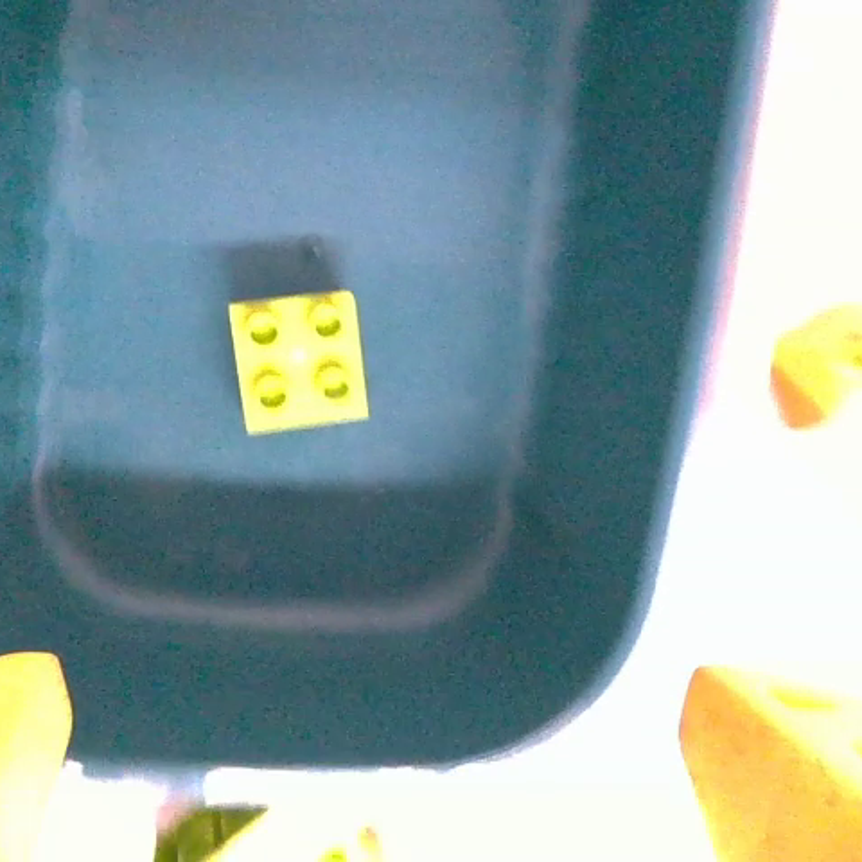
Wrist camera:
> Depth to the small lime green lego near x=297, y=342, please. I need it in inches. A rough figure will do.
Around 7 in.
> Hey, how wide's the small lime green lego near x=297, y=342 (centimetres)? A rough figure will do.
Around 3 cm.
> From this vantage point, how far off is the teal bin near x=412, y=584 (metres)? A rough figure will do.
Around 0.21 m.
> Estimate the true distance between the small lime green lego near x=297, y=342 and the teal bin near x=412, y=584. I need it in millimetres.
Around 83 mm.
